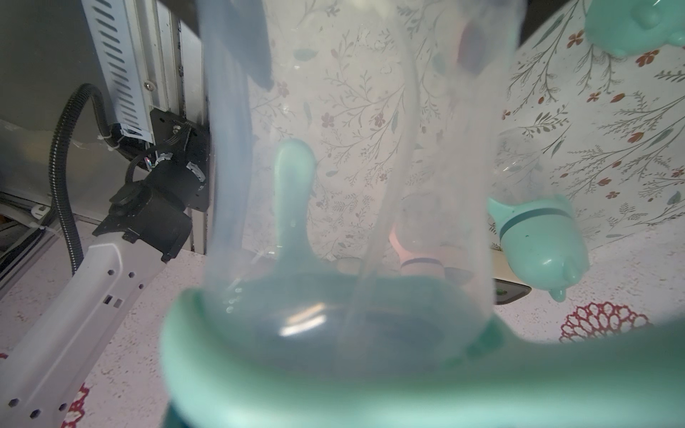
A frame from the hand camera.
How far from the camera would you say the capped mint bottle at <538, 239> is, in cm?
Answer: 21.1 centimetres
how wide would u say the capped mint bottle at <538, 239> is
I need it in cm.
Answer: 7.6 centimetres
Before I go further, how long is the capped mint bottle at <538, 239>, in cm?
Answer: 19.9 centimetres
